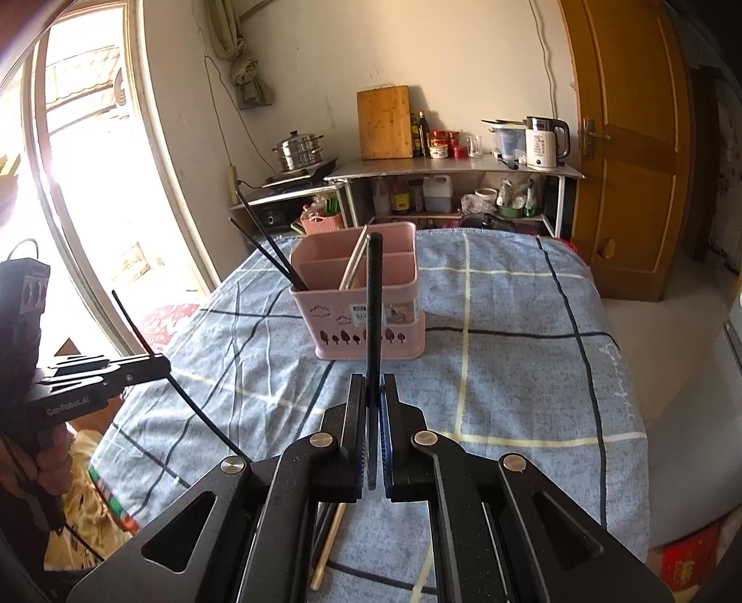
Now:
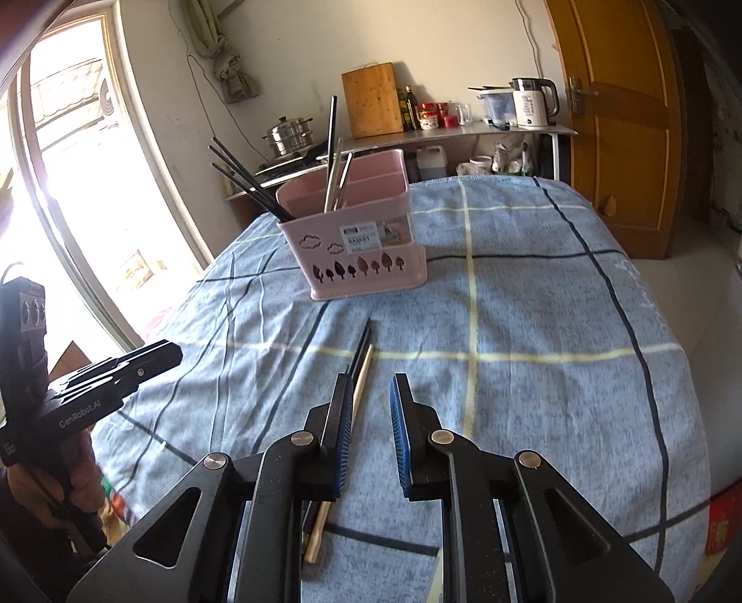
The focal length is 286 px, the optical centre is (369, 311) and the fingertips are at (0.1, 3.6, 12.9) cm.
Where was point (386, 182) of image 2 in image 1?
[397, 262]
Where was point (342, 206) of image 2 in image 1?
[353, 283]
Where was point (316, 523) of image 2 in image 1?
[321, 557]
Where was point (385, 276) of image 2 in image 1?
[387, 347]
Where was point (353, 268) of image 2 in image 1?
[357, 337]
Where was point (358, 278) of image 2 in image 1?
[361, 345]
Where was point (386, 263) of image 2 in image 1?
[389, 336]
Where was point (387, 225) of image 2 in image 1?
[394, 307]
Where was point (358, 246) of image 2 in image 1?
[364, 321]
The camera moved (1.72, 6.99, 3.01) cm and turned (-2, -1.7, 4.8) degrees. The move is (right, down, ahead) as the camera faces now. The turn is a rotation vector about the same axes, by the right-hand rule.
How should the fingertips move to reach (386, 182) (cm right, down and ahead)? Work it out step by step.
Same point in image 1: (397, 262)
Lens distortion: too large to triangulate
Depth ≈ 29.0 cm
Right of the camera ≈ 1.9 cm
Down from the camera ≈ -14.0 cm
Offset = (right, down, depth) - fingertips = (1.9, -14.0, 29.0) - (0.1, 3.6, 12.9) = (1.8, -17.6, 16.1) cm
Between the fingers? no
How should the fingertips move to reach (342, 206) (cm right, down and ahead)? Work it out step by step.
Same point in image 1: (353, 283)
Lens distortion: too large to triangulate
Depth ≈ 28.0 cm
Right of the camera ≈ -2.8 cm
Down from the camera ≈ -10.9 cm
Offset = (right, down, depth) - fingertips = (-2.8, -10.9, 28.0) - (0.1, 3.6, 12.9) = (-2.9, -14.5, 15.1) cm
Between the fingers? no
